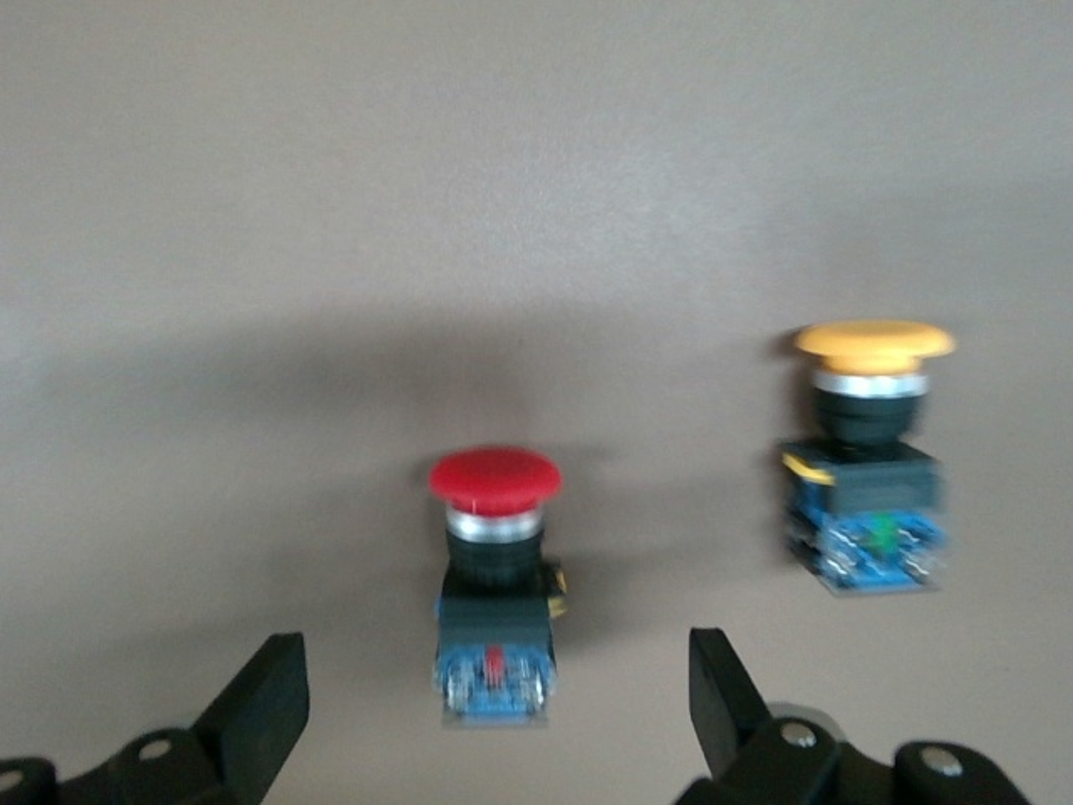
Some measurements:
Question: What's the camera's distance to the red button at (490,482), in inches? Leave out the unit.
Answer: 7.1

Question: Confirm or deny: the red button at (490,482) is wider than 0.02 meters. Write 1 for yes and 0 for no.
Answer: 1

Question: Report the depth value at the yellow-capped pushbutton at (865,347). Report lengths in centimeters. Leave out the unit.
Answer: 17.7

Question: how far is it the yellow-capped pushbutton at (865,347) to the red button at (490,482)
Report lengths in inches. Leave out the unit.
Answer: 4.3

